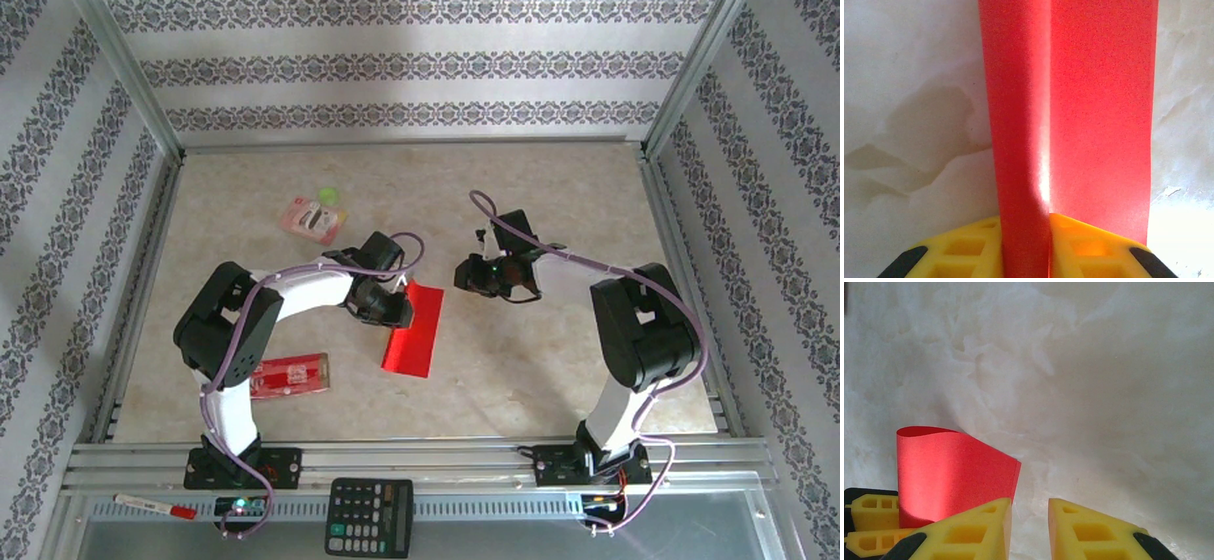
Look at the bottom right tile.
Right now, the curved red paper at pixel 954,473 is 0.092 m from the gripper tips.
